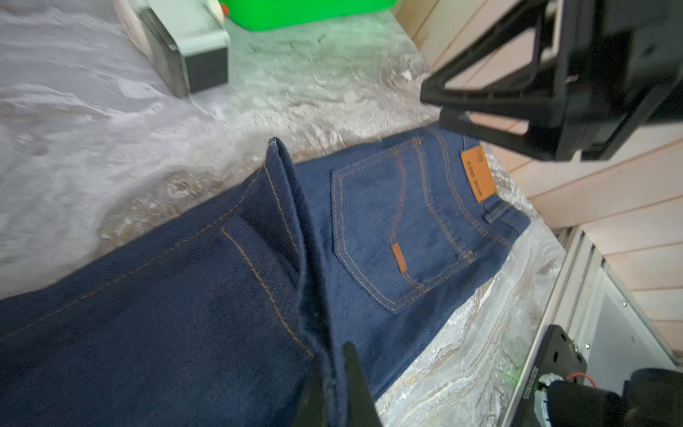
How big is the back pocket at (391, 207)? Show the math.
Physical size: about 15.2 cm
Endpoints: (370, 156), (426, 291)
Apparent size = sqrt((426 - 370)^2 + (291 - 156)^2) = 146 px
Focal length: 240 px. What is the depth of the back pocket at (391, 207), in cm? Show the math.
Distance from the camera = focal length * physical size / apparent size = 240 * 15.2 / 146 = 25.0 cm
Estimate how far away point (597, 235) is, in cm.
43.1
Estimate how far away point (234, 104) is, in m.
0.26
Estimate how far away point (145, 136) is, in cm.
21.7
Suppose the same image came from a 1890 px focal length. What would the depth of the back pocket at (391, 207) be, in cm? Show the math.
Distance from the camera = focal length * physical size / apparent size = 1890 * 15.2 / 146 = 196.8 cm
